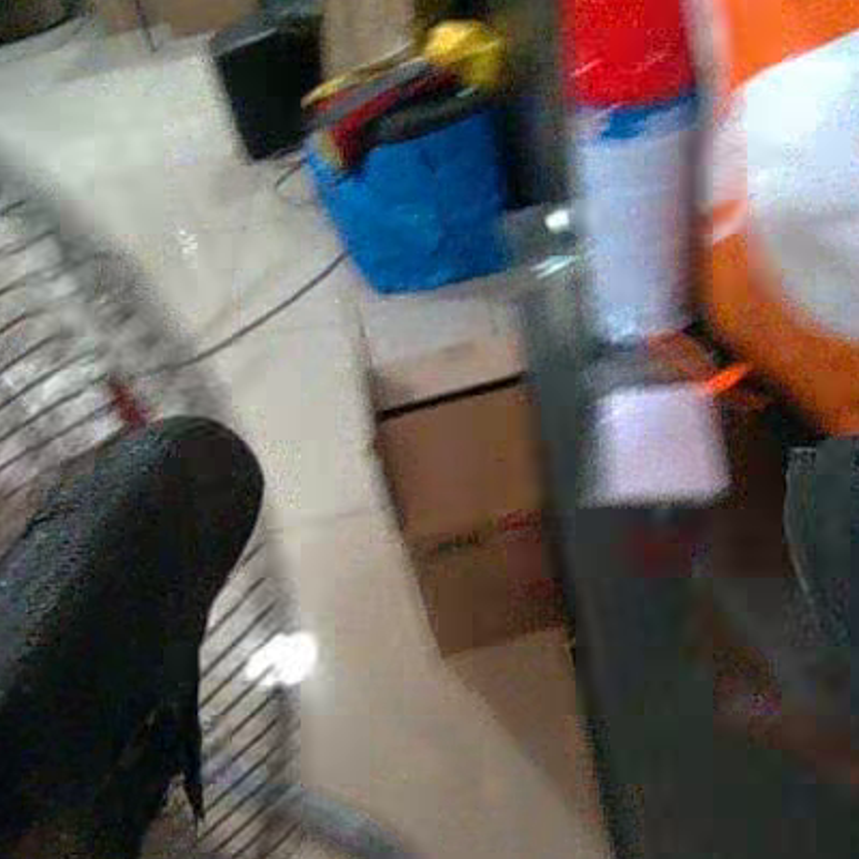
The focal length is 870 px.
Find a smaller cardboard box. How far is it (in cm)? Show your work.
Position in the image: (454, 411)
Endpoints: (436, 353), (504, 641)
Span in the image = √((504 − 436)² + (641 − 353)²) = 296 px
Real span ≈ 35.7 cm
Depth = focal length × real span / span in the image = 870 × 35.7 / 296 = 104.9 cm
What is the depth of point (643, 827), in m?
0.315
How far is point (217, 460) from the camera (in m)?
0.095
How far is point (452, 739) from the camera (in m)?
0.926
